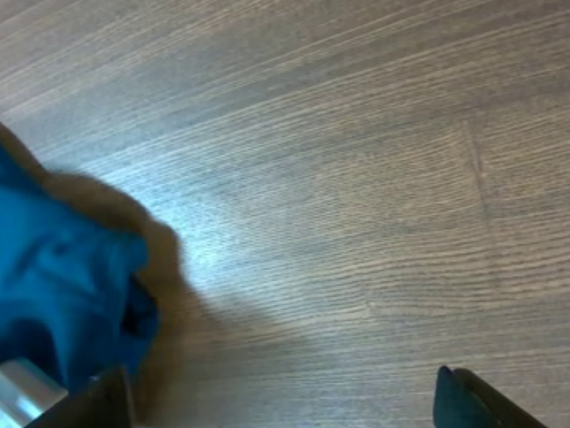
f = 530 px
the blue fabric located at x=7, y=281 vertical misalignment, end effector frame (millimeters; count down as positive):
119
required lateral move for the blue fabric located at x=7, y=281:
left
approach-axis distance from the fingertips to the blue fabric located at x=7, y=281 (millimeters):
214
